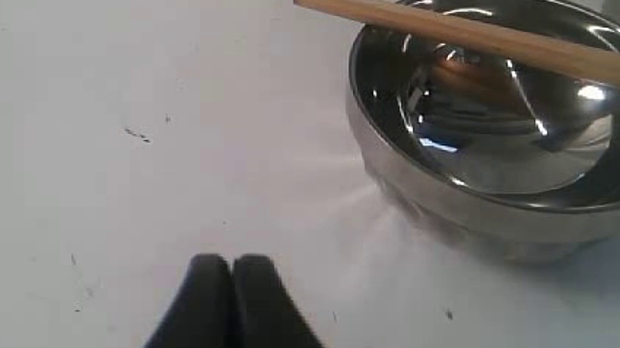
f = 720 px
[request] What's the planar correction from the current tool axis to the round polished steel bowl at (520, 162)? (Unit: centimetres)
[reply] 11.0 cm right; 3.9 cm down.
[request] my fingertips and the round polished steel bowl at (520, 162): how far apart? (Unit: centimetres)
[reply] 18.7 cm.
